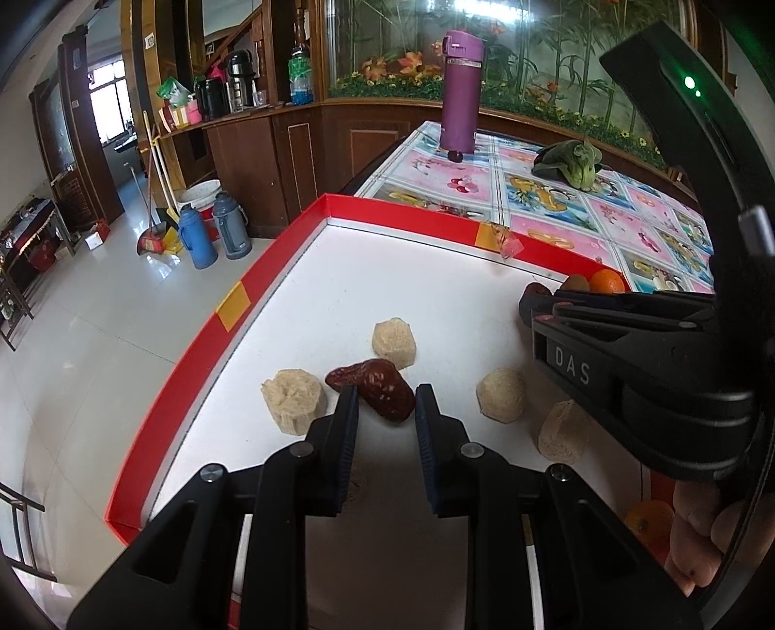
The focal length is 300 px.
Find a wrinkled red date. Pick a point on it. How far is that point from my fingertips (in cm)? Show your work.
Where the fingertips would meet: pixel (383, 397), depth ≈ 13.1 cm
Wrinkled red date: pixel (383, 388), depth ≈ 12.0 cm
Ahead = object depth - fingertip depth = 12.0 - 13.1 = -1.1 cm
Right of the fingertips ≈ 0.0 cm
Down from the fingertips ≈ -0.6 cm
Total distance = √(ahead² + right² + down²) = √((-1.1)² + 0.0² + (-0.6)²) = 1.3 cm
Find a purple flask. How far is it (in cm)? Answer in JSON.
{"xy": [458, 101], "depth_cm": 37.7}
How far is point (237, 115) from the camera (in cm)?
105.4
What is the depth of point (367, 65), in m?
0.976
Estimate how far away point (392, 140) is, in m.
1.169
